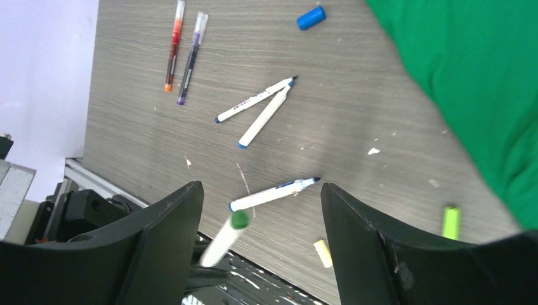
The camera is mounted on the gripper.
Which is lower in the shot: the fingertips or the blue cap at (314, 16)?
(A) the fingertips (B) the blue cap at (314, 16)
(A)
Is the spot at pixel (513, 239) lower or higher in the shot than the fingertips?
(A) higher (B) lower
(B)
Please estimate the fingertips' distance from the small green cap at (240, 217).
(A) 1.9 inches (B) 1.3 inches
(B)
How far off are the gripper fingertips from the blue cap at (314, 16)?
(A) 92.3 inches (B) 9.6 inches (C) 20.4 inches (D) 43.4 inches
(B)
